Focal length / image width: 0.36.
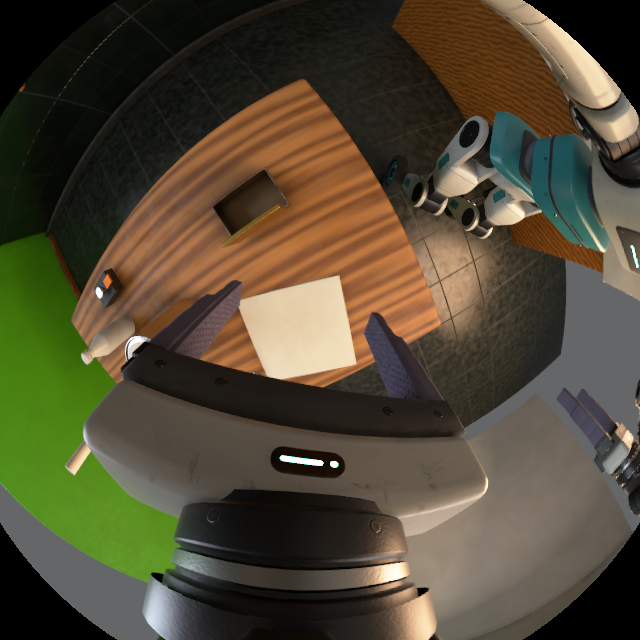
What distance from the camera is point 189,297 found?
1.630ft

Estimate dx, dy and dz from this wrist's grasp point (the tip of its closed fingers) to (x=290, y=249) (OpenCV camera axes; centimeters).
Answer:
(-4.9, -13.7, 25.4)

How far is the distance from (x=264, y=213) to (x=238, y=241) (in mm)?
94

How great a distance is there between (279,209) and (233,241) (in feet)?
0.29

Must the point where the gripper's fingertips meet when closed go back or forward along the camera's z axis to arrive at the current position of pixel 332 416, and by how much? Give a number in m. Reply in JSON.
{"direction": "back", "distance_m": 0.140}

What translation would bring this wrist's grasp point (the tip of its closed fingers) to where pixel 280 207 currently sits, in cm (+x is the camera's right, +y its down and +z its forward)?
(-4.6, -15.7, 10.1)

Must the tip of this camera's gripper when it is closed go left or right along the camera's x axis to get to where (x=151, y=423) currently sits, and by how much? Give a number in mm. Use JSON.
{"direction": "left", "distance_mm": 30}

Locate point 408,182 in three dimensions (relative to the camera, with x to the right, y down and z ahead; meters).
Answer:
(0.375, -0.583, 0.797)

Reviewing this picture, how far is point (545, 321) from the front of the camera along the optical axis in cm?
145.7

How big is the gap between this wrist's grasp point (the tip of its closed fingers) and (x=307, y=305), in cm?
30.3

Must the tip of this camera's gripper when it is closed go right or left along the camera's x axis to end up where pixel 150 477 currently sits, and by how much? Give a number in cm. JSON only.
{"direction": "left", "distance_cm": 2.6}

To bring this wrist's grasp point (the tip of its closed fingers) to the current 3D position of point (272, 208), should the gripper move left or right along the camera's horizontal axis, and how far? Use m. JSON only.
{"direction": "left", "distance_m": 0.056}

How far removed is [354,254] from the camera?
0.47m

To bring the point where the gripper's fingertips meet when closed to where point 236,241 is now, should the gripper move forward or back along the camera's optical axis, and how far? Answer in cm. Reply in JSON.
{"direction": "forward", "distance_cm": 14.7}

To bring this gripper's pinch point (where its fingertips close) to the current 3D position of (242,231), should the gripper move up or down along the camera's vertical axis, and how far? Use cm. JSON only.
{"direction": "up", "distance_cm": 12.3}

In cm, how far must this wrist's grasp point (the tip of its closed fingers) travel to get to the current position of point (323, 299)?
30.0

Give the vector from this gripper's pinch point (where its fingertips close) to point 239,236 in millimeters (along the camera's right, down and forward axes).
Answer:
(-112, -119, 116)

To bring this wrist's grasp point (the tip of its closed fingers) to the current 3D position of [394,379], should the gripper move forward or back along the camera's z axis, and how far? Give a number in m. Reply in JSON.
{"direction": "back", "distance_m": 0.070}

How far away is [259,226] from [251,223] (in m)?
0.06

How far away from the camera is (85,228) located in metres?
1.01
